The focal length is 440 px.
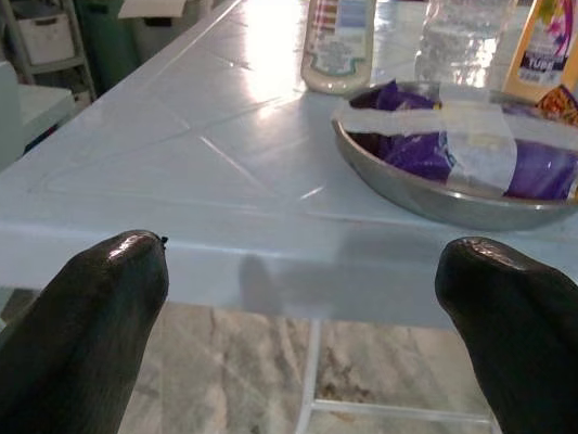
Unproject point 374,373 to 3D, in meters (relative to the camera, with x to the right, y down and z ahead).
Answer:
(0.181, 0.332, 0.929)

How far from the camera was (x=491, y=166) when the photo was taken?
9.28 inches

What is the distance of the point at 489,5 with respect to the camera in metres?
0.34

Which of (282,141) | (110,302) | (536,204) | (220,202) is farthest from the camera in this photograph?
(282,141)

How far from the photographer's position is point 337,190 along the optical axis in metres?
0.26

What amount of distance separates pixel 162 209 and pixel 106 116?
14.8 cm

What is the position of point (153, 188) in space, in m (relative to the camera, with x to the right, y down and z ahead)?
(-0.078, -0.016, 0.251)

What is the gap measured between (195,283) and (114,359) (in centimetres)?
14.9

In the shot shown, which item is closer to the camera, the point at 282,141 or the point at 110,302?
the point at 110,302

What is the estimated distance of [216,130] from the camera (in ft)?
1.06

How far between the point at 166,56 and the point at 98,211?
0.32m

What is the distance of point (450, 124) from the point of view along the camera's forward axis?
259mm

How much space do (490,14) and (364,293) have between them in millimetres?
260

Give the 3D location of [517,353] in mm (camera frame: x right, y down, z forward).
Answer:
(38, 23, 74)

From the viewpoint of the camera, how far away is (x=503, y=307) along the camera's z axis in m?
0.08

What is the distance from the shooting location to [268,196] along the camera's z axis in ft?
0.82

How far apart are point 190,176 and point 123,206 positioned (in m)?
0.05

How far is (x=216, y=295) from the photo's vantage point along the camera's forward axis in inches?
8.66

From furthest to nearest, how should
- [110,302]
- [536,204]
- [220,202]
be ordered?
[220,202] > [536,204] > [110,302]

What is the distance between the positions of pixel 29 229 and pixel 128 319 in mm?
171

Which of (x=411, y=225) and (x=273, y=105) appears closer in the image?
(x=411, y=225)

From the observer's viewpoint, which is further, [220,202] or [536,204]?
[220,202]

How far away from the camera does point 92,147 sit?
0.29 metres
